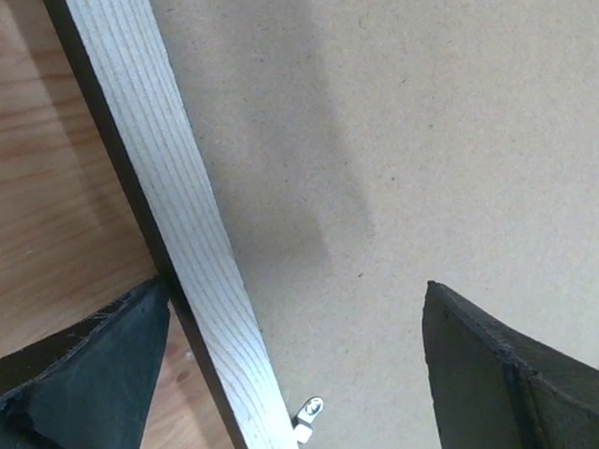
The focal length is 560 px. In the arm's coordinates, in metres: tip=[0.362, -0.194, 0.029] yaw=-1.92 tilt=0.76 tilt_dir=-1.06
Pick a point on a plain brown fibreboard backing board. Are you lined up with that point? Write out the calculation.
Plain brown fibreboard backing board: pixel (493, 90)
Going straight down, the gripper lands at: (262, 272)
Error right in the image ~ 0.093 m
Error up in the image ~ 0.048 m
Image right, in the arm's axes = (cos(yaw), sin(yaw)) = (cos(-1.92), sin(-1.92)) = (-0.342, -0.940)
Image up, in the arm's axes = (-sin(yaw), cos(yaw)) = (0.940, -0.342)
Move = error right * image right + error up * image up = 0.093 * (-0.342, -0.940) + 0.048 * (0.940, -0.342) = (0.013, -0.104) m
New position = tip + move = (0.362, -0.194) + (0.013, -0.104) = (0.375, -0.298) m
Length of the move = sqrt(0.013**2 + (-0.104)**2) = 0.105 m
Lined up (within 0.02 m)? 0.105 >= 0.02, so no
